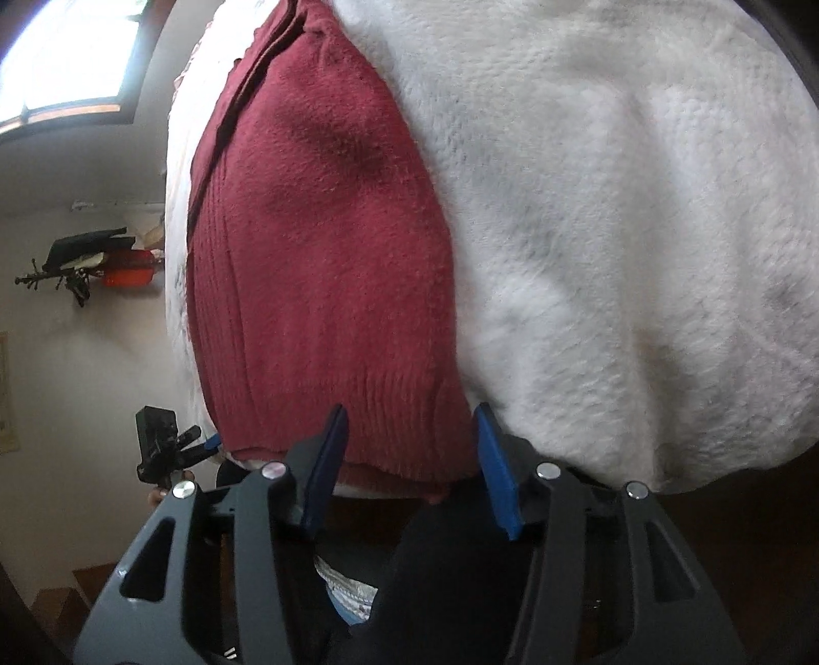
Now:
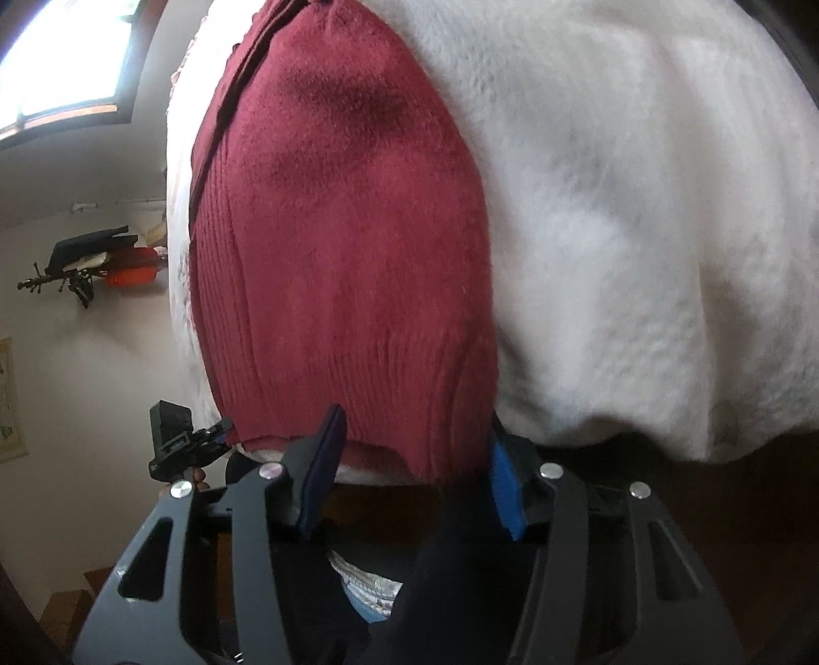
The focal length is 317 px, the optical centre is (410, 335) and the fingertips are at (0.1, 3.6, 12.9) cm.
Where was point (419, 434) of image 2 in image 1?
[392, 456]
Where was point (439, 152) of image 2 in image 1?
[415, 210]
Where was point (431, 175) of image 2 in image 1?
[406, 230]
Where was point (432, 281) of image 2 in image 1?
[405, 329]
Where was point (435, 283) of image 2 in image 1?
[407, 331]
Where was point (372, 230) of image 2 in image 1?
[354, 273]
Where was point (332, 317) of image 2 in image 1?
[318, 348]
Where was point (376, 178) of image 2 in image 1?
[359, 224]
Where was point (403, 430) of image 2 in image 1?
[382, 454]
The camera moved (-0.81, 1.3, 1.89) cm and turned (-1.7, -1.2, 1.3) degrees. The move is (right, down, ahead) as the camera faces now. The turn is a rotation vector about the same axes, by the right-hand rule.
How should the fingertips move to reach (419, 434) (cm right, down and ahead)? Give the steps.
In image 1: (392, 456)
Lens distortion: small
Corrected for the turn = (392, 456) rotated by (1.7, 1.2, -1.3) degrees = (401, 446)
Parallax in x = 401 - 419 = -18 px
Pixels from centre = 401 - 410 = -9 px
Depth = (focal length * move right - pixels from centre * move ahead) / parallax = (317 * (-0.81) - (-9) * 1.89) / (-18) = (-256.77 - (-17.01)) / (-18) = -239.76 / (-18) = 13.3 cm
Right of the camera = (x - centre x) * depth / focal length = (419 - 410) * 13.3 / 317 = 0.4 cm
Down from the camera = (y - centre y) * depth / focal length = (434 - 335) * 13.3 / 317 = 4.2 cm
From the fingertips = (right, down, depth) - fingertips = (0.4, 4.2, 13.3) - (0.1, 3.6, 12.9) = (0.3, 0.6, 0.4) cm
Between the fingers? yes
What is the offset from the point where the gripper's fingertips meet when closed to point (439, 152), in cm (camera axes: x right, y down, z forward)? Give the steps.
In image 1: (415, 210)
Lens distortion: too large to triangulate
Depth ≈ 10.9 cm
Right of the camera ≈ 1.2 cm
Down from the camera ≈ -7.2 cm
From the fingertips = (right, down, depth) - fingertips = (1.2, -7.2, 10.9) - (0.1, 3.6, 12.9) = (1.1, -10.8, -2.0) cm
Between the fingers? no
